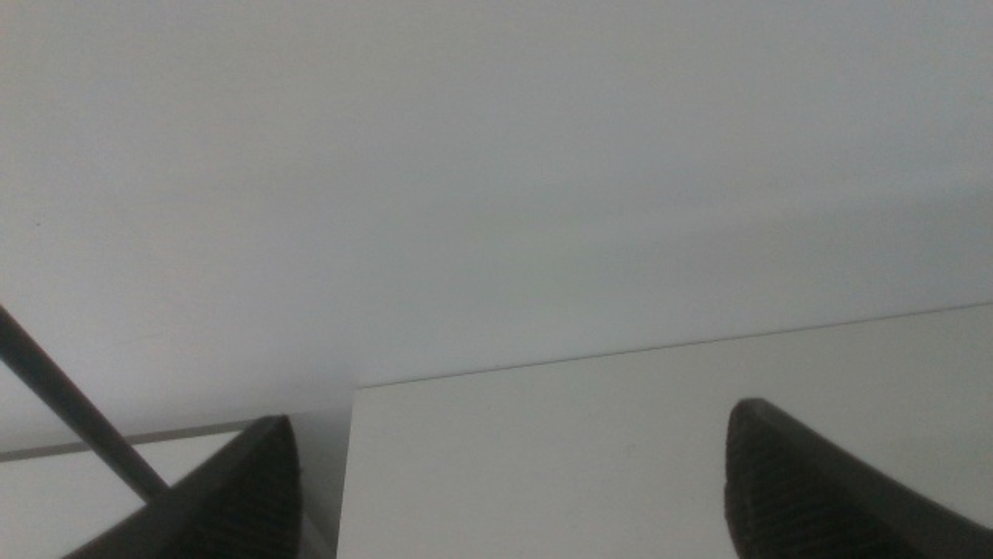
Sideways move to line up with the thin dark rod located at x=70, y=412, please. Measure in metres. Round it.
Looks like 0.28 metres to the left.
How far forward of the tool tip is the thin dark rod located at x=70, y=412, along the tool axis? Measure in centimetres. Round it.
Approximately 30 centimetres.
